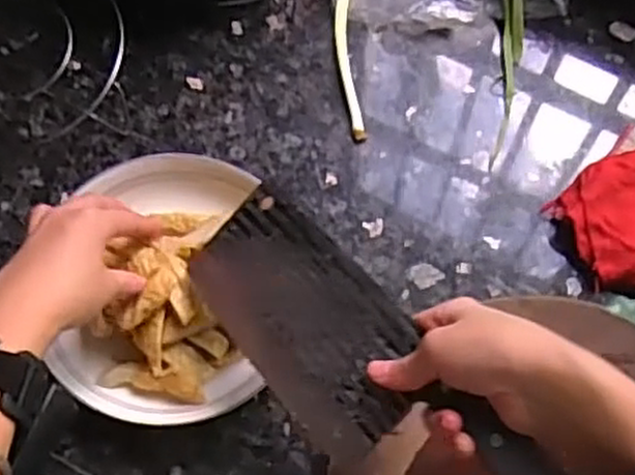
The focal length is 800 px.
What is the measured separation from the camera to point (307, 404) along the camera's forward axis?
1.541 ft

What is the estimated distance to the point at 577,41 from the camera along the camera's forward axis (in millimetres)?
677

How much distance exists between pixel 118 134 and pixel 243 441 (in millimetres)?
268

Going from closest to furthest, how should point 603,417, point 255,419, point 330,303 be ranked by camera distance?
point 603,417 → point 330,303 → point 255,419

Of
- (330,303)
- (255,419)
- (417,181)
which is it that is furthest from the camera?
(417,181)

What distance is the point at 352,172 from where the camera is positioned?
63.8 cm

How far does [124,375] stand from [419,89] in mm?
324

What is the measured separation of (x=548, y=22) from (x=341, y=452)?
0.423 meters

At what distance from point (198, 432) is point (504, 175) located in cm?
30.8

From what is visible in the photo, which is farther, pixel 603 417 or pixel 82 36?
pixel 82 36

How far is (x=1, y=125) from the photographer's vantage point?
665 mm

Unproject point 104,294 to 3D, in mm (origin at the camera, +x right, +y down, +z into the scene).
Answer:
(-127, 35, 483)

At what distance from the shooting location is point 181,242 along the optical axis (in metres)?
0.583

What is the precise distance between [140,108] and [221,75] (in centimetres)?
7.1

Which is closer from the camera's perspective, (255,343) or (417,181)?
(255,343)

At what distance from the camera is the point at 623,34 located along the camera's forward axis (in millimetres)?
666

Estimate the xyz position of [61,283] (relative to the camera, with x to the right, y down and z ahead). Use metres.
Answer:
(-0.143, 0.026, 0.453)

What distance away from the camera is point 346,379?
458 mm

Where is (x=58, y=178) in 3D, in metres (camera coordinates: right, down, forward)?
(-0.204, -0.045, 0.647)

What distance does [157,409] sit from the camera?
21.99 inches

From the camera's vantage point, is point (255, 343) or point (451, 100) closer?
point (255, 343)

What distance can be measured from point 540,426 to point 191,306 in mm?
268

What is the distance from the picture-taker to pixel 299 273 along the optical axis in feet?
1.642
